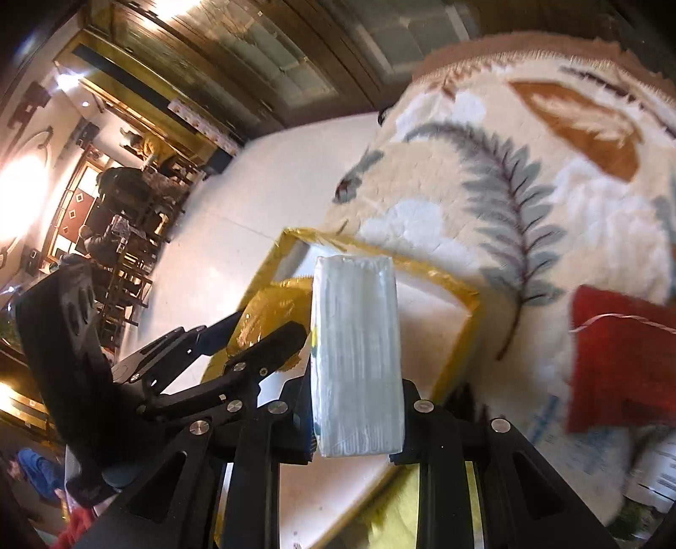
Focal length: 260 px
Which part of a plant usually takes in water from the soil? The roots usually take in water from the soil.
Please compute the straight-line distance between the tissue pack located at column 355, row 355 and pixel column 236, row 217. approx. 62.4 inches
distance camera pixel column 155, row 275 approx. 91.7 inches
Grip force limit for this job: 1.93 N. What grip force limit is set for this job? The grip force limit is 1.93 N.
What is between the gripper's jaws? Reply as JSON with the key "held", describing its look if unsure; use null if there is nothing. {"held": "white plastic-wrapped rectangular pack"}
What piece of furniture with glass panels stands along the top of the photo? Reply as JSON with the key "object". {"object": "wooden cabinet"}
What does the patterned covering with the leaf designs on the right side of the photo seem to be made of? It seems to be made of soft fabric.
